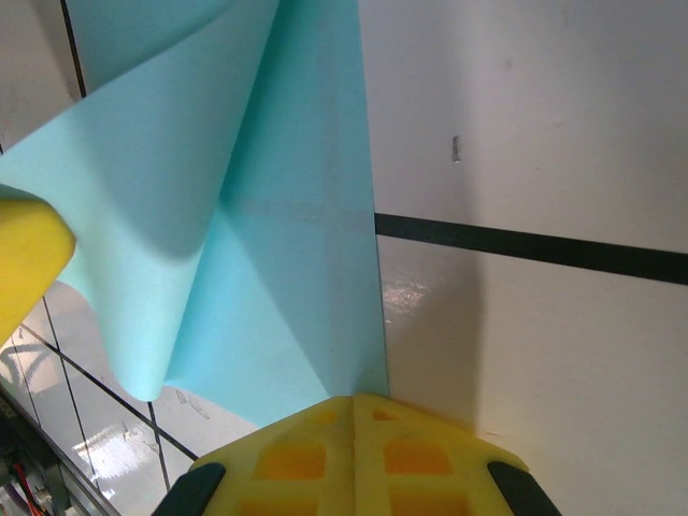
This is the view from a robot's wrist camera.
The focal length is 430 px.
The paper at (280, 215) sits 9.2cm from the camera.
From the viewpoint of this photo, point (503, 429) is 7.3cm away.
From the look of it, point (374, 172) is 7.5cm from the camera.
Point (141, 227) sits 9.5cm from the camera.
